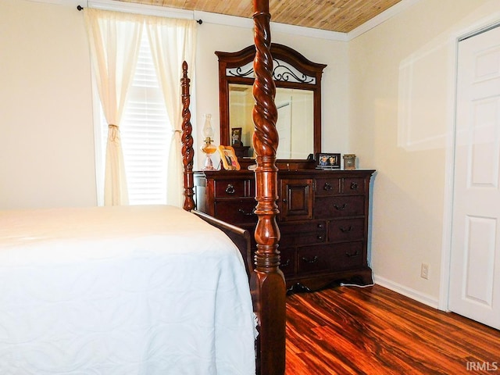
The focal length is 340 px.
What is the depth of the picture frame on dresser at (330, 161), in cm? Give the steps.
Opposite edges: (316, 160), (341, 160)
Physical span: about 25.9 cm
Span in pixels = 341 - 316 = 25 px
Distance from the camera = focal length * physical span / span in pixels = 340 * 25.9 / 25 = 352.2 cm
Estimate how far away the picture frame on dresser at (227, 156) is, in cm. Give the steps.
Opposite edges: (224, 145), (232, 170)
Physical span: about 23.4 cm
Span in pixels = sqrt((232 - 224)^2 + (170 - 145)^2) = 26 px
Distance from the camera = focal length * physical span / span in pixels = 340 * 23.4 / 26 = 306.0 cm
